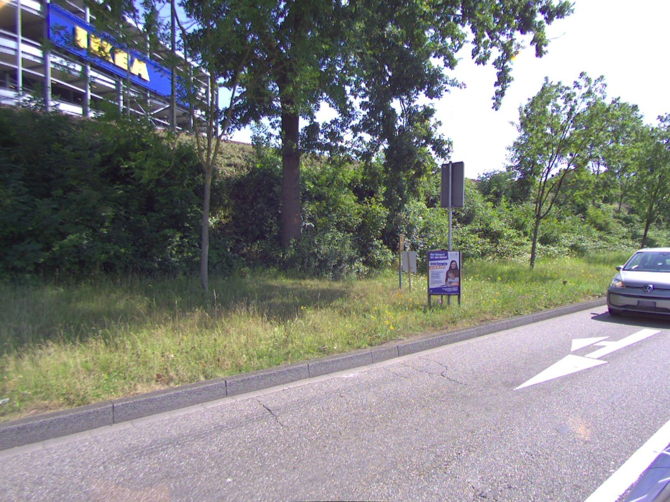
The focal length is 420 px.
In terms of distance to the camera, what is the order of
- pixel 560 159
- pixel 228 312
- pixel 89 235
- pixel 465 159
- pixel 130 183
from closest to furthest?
pixel 228 312 → pixel 465 159 → pixel 89 235 → pixel 130 183 → pixel 560 159

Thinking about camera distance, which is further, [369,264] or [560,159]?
[560,159]

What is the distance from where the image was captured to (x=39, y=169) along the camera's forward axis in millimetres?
12132

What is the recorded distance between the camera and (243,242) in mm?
14502

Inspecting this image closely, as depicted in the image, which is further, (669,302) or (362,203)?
(362,203)

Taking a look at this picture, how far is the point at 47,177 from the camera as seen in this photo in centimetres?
1106

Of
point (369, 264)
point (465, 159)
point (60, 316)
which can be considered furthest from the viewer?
point (369, 264)

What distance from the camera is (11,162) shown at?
10652mm

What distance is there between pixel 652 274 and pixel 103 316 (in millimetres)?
10233

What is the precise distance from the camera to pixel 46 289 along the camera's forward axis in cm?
807

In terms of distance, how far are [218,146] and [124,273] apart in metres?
3.66

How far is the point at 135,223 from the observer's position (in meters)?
10.6

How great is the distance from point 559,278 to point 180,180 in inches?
507

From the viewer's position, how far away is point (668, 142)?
76.6 ft

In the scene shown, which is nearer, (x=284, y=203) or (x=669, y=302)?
(x=669, y=302)

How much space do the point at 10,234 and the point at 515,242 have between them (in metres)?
19.2

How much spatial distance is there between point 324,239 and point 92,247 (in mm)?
6821

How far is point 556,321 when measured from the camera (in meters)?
8.03

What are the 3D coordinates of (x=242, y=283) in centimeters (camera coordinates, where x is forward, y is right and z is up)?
(983, -218, -72)

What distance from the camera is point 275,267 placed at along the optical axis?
12.9m

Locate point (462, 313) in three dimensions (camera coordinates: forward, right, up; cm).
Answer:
(770, 237, -112)

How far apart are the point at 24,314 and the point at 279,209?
9.18 meters

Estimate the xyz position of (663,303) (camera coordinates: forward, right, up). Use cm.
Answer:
(792, 634, -97)
